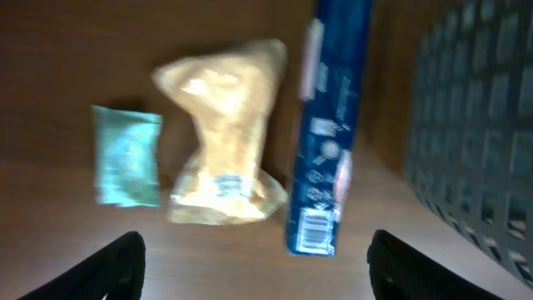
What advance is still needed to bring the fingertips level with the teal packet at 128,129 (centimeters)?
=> Something like 21.1 cm.
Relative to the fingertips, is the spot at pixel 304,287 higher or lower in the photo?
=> In the photo, the spot at pixel 304,287 appears lower than the fingertips.
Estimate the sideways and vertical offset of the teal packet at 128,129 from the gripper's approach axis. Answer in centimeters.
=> Move the gripper 15.5 cm left and 4.0 cm down.
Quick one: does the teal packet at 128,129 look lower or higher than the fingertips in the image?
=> In the image, the teal packet at 128,129 appears higher than the fingertips.
